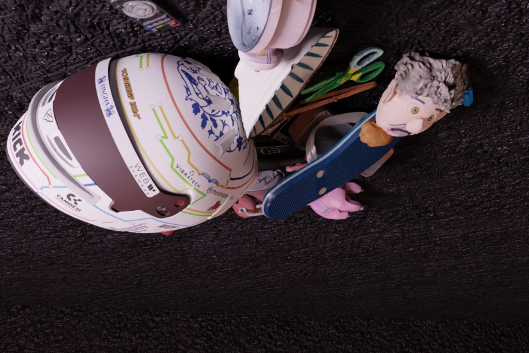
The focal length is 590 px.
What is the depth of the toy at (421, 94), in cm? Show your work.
Opposite edges: (424, 55), (372, 147)
Actual span across the line of sight ~ 14.8 cm
Span in pixels = sqrt((424 - 372)**2 + (147 - 55)**2) = 106 px
Distance = focal length * actual span / span in pixels = 590 * 14.8 / 106 = 82.4 cm
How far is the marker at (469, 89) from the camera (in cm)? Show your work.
Opposite edges: (466, 63), (464, 106)
Actual span across the line of sight ~ 6.3 cm
Span in pixels = sqrt((466 - 464)**2 + (106 - 63)**2) = 43 px
Distance = focal length * actual span / span in pixels = 590 * 6.3 / 43 = 86.4 cm
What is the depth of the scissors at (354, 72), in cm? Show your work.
Opposite edges: (304, 102), (381, 49)
Actual span across the line of sight ~ 12.8 cm
Span in pixels = sqrt((381 - 304)**2 + (102 - 49)**2) = 93 px
Distance = focal length * actual span / span in pixels = 590 * 12.8 / 93 = 81.2 cm
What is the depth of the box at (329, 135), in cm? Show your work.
Opposite edges: (290, 124), (393, 152)
Actual span across the line of sight ~ 18.5 cm
Span in pixels = sqrt((393 - 290)**2 + (152 - 124)**2) = 107 px
Distance = focal length * actual span / span in pixels = 590 * 18.5 / 107 = 102.0 cm
